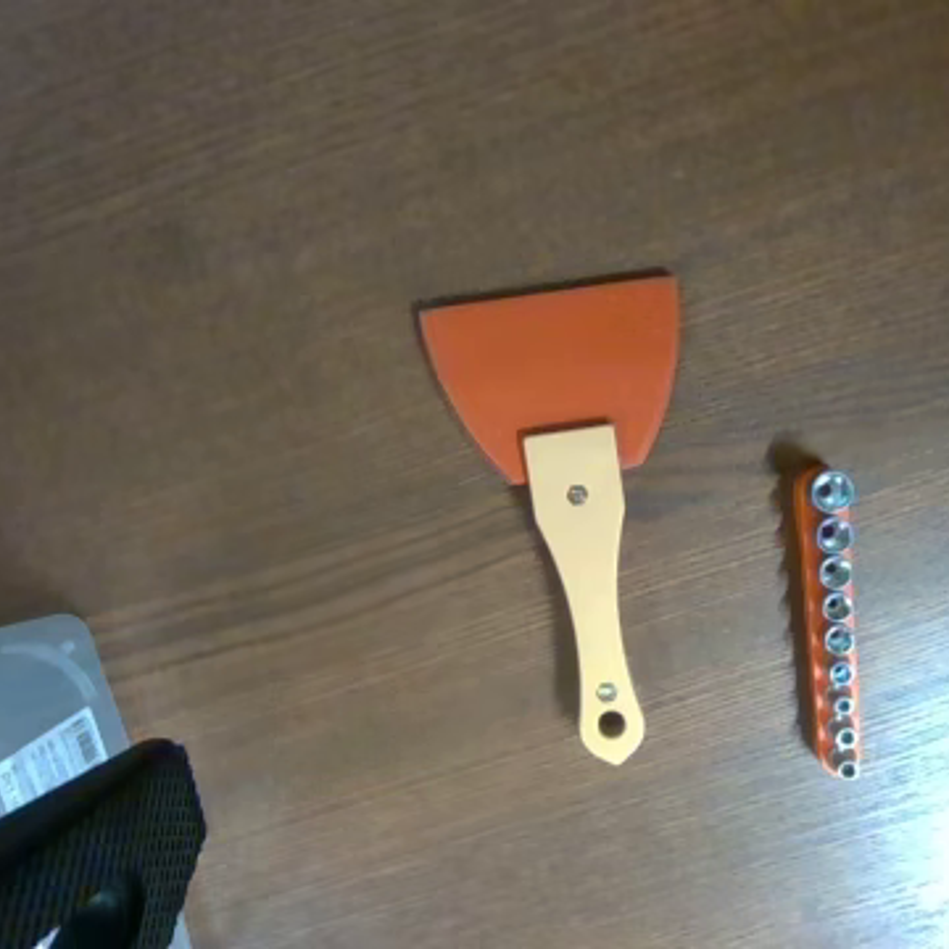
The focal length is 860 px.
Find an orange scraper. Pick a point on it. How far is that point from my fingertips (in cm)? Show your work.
Where the fingertips would meet: at (596, 786), depth ≈ 9.5 cm
Orange scraper: at (557, 357), depth ≈ 32.4 cm
Ahead = object depth - fingertip depth = 32.4 - 9.5 = 22.9 cm
Right of the fingertips ≈ -1.5 cm
Down from the fingertips ≈ -7.8 cm
Total distance = √(ahead² + right² + down²) = √(22.9² + (-1.5)² + (-7.8)²) = 24.2 cm
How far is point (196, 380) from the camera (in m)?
0.330
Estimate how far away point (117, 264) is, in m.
0.327
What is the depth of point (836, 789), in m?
0.346
